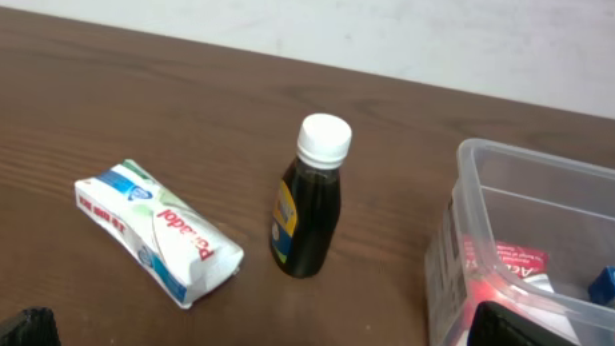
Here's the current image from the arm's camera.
Along the approach axis only, how far from the fingertips to the container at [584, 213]? Answer: 0.177 metres
How far do the fingertips need to slide left or right to match up with the container? Answer: right: 0.223 metres
